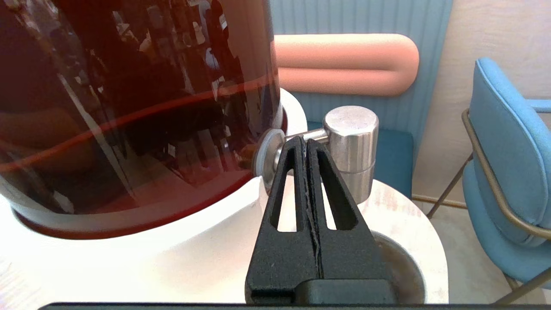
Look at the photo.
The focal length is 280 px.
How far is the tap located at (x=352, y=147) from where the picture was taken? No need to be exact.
120 millimetres
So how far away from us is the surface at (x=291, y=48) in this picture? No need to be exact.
1076 millimetres
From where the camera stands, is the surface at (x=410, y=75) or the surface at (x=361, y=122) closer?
the surface at (x=361, y=122)
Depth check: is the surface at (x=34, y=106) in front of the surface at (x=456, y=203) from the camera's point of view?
yes
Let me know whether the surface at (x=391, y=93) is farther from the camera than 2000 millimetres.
no
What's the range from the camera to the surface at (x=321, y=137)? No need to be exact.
130 millimetres
